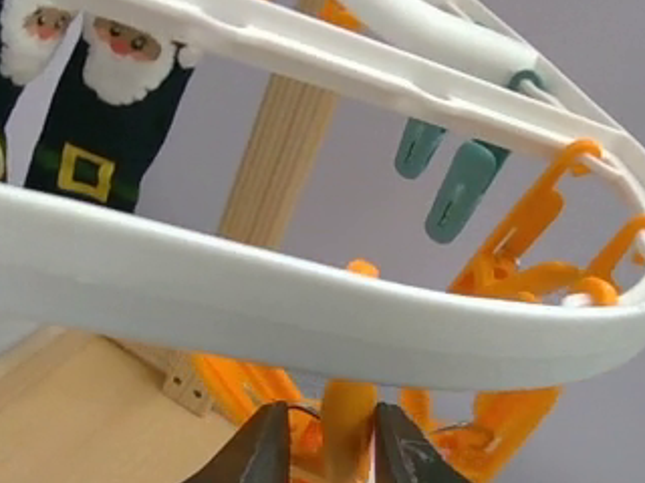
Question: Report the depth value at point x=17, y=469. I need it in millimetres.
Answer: Roughly 576 mm from the viewpoint.

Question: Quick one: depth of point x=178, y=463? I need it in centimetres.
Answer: 64 cm or so.

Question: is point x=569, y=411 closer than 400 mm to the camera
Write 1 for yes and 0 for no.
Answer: 0

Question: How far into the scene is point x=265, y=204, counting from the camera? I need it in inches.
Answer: 23 in, roughly.

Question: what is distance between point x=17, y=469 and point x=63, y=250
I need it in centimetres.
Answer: That's roughly 56 cm.

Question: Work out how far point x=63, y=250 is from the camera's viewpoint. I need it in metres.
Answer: The depth is 0.09 m.

